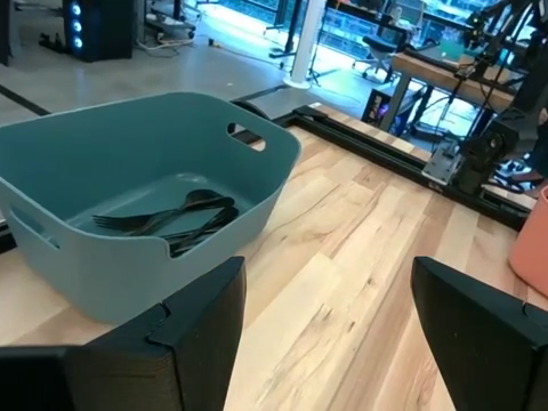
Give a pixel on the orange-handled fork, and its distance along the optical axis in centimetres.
No orange-handled fork in this image.
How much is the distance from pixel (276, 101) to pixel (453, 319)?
320.6 cm.
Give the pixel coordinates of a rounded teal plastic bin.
(77, 195)
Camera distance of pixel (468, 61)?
205.2 cm.
